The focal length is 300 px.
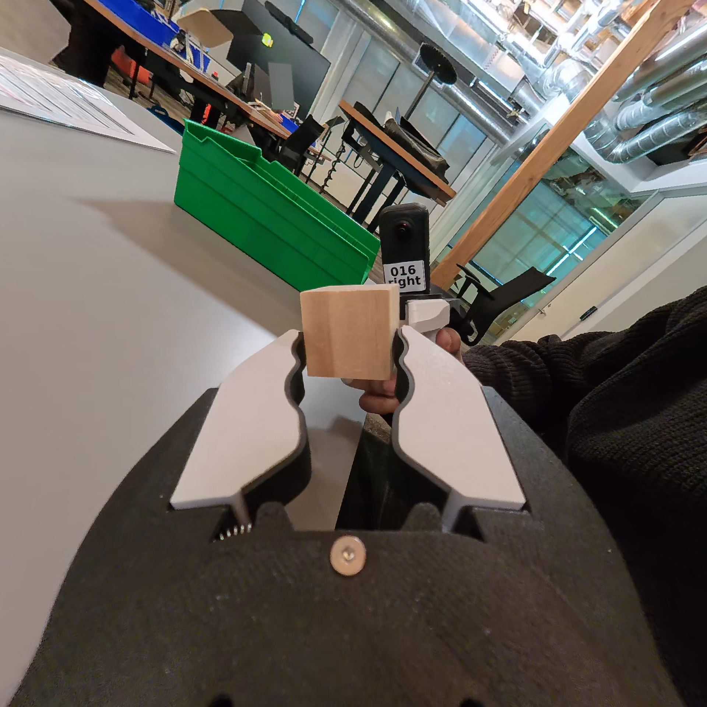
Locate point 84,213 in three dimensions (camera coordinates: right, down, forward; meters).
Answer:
(-0.259, -0.135, 0.285)

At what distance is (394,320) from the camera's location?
12.7 cm

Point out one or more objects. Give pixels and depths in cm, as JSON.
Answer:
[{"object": "printed sheet", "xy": [57, 103], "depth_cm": 42.6}, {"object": "long green bin", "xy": [260, 218], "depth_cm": 39.5}, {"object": "pale wooden cube", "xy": [346, 336], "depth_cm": 12.4}]

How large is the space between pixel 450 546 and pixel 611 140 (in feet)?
14.95

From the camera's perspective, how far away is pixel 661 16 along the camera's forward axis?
6.360 ft

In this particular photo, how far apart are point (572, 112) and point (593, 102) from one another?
0.14 metres

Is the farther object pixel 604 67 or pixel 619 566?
pixel 604 67

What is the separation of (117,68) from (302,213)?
5171 millimetres

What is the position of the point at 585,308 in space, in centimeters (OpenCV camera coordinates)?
(234.1, -45.9, 299.1)

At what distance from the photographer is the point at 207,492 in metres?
0.06

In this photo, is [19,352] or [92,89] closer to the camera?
[19,352]

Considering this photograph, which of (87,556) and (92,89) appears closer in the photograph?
(87,556)

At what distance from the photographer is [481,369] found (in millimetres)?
361

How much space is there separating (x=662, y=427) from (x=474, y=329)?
202.7 cm

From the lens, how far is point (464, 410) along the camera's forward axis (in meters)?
0.08

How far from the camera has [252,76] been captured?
316.3 cm

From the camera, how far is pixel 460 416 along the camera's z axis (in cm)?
8.1

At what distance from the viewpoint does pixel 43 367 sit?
0.547 feet
